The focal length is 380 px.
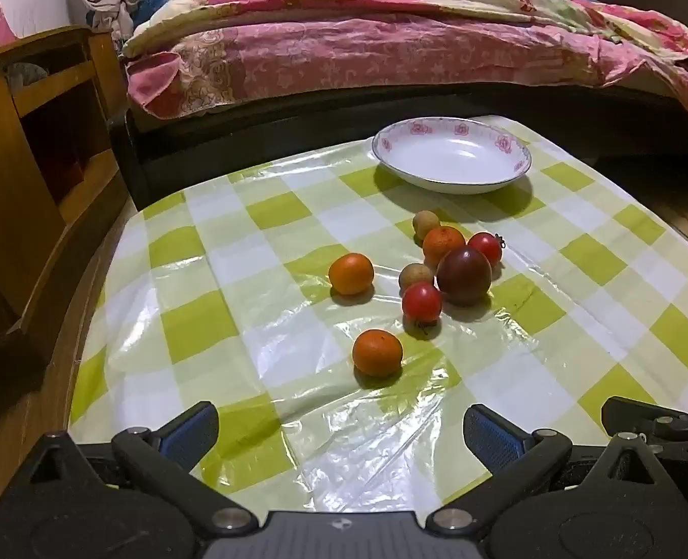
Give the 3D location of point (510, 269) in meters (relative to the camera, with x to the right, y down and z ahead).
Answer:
(0.138, -0.011, 0.291)

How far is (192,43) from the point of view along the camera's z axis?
38.3 centimetres

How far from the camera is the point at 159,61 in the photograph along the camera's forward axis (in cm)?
38.3

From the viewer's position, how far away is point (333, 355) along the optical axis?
0.24 metres

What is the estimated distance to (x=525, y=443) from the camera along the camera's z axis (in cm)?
8.8

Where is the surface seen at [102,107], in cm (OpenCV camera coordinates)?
(-89.1, -67.0, 108.9)

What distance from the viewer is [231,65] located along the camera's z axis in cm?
39.7

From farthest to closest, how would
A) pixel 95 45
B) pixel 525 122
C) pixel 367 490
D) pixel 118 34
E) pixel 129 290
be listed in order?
pixel 118 34
pixel 95 45
pixel 525 122
pixel 129 290
pixel 367 490

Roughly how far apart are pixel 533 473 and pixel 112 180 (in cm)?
120.3

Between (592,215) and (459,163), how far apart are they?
165mm

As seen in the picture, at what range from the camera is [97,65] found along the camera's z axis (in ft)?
3.35

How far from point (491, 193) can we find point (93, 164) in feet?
4.24

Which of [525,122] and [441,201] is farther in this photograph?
[525,122]

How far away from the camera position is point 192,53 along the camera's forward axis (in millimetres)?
383

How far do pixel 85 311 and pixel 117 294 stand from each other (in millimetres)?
550

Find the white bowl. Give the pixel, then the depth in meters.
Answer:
(451, 156), 0.430 meters

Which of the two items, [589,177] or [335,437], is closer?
[335,437]

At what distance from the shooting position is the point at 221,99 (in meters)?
0.41
